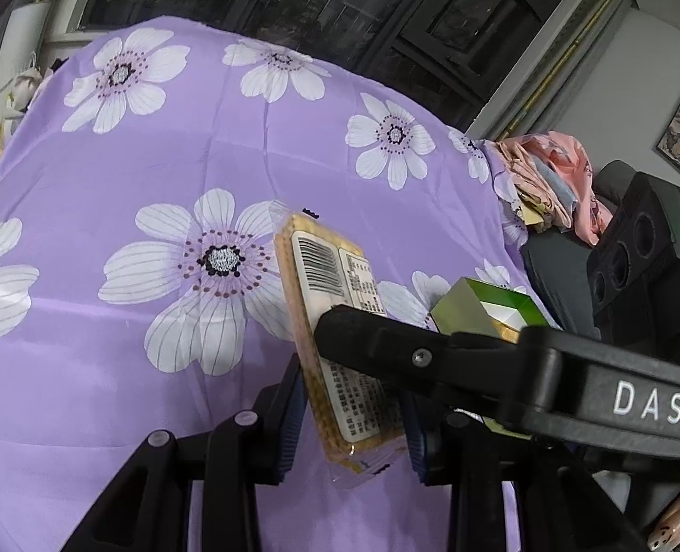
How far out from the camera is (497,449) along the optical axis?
58 mm

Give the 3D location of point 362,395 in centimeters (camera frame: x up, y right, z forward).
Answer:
(-4.2, 0.8, 9.8)

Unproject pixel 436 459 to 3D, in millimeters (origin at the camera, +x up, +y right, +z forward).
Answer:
(-46, 24, 63)

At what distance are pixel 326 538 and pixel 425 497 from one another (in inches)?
3.70

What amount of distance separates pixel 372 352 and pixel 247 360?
173mm

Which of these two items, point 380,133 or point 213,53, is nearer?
point 213,53

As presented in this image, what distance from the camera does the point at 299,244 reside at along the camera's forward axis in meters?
0.12

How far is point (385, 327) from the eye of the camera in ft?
0.28

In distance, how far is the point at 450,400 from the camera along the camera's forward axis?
0.213 ft

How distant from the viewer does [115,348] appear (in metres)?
0.17

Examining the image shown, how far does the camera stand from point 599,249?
116 millimetres

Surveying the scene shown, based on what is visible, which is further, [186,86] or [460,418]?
[186,86]

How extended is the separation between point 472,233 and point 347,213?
1.273 feet

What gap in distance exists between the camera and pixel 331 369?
0.10 meters

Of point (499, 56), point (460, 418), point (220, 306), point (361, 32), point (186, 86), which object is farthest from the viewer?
point (499, 56)

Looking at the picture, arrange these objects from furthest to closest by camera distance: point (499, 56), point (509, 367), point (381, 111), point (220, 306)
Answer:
point (499, 56), point (381, 111), point (220, 306), point (509, 367)

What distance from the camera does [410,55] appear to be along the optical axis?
40.57 inches

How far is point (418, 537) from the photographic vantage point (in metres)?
0.16

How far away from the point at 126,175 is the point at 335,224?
311 mm

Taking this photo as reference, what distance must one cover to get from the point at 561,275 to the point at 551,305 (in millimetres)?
104

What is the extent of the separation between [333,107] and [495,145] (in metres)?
0.62

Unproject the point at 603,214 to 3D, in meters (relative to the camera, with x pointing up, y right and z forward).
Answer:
(0.223, 0.885, 0.706)

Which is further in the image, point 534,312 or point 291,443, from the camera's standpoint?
point 534,312
